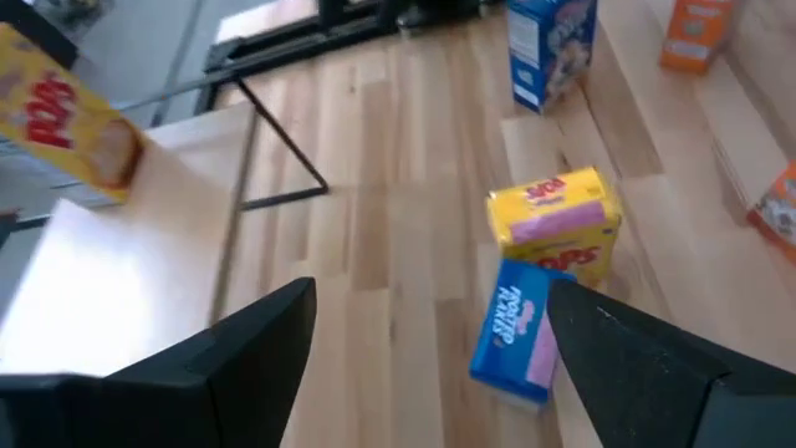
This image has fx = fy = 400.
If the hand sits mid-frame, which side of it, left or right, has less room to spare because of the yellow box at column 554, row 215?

Right

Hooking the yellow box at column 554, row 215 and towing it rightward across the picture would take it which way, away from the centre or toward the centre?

Away from the centre

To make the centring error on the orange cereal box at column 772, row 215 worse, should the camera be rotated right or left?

Left

